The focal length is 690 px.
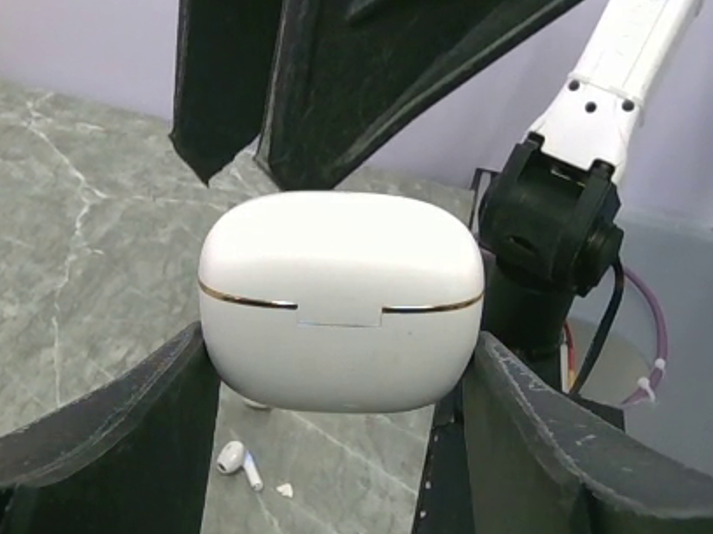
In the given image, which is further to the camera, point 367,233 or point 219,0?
point 219,0

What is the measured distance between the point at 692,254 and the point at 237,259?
657mm

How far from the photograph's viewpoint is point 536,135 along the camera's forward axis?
1.402 ft

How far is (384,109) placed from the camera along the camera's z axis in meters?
0.137

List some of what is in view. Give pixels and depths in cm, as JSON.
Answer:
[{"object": "closed charging case", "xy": [340, 300], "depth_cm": 11.8}, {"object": "earbuds", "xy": [233, 459], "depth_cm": 38.1}]

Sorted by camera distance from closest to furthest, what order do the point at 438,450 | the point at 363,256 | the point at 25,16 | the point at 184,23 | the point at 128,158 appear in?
the point at 363,256 < the point at 184,23 < the point at 438,450 < the point at 128,158 < the point at 25,16

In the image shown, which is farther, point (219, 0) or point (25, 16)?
point (25, 16)

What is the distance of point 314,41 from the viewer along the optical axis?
0.125 m

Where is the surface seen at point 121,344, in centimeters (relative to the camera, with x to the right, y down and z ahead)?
(-15.5, 5.1, 45.7)

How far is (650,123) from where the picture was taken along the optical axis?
2.271 ft

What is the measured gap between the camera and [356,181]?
70.3cm

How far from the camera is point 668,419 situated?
467 mm

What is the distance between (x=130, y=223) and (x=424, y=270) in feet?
1.648

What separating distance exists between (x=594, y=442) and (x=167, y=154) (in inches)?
25.74

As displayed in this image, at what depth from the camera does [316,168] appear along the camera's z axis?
13.3cm

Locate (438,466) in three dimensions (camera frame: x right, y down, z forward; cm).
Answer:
(4.9, 11.8, 40.6)

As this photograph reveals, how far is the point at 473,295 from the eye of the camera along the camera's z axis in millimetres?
122
